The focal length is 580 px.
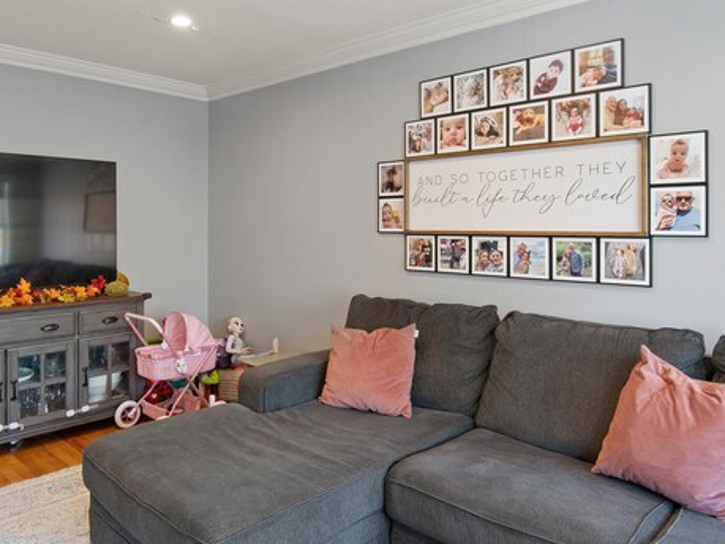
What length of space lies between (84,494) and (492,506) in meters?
2.12

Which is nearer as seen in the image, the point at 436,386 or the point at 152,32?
the point at 436,386

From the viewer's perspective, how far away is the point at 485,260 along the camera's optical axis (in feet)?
10.0

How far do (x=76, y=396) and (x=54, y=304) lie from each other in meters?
0.60

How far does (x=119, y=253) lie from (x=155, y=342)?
0.71 meters

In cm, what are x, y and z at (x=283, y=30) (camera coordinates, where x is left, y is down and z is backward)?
(45, -137, -330)

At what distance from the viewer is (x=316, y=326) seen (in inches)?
155

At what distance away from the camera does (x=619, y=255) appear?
103 inches

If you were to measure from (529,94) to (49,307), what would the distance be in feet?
9.75

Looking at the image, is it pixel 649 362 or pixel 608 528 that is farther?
pixel 649 362

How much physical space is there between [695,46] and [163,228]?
3622mm

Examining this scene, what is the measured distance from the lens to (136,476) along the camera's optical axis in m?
1.98

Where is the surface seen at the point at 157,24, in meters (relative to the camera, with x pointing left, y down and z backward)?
(1.14, -1.37, -3.18)

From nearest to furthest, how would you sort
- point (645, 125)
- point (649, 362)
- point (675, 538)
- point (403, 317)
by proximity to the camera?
point (675, 538)
point (649, 362)
point (645, 125)
point (403, 317)

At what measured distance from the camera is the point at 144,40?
3.45m

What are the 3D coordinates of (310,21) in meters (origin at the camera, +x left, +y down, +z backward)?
(0.29, -1.36, -3.15)

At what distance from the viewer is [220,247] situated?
4675 millimetres

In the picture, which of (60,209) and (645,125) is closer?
(645,125)

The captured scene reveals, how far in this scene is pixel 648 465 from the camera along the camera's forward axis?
189cm

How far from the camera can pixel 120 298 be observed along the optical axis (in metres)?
3.79

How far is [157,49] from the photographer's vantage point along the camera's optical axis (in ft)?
11.9

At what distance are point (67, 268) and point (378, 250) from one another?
2.13 m

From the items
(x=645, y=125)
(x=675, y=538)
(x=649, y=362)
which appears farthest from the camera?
(x=645, y=125)
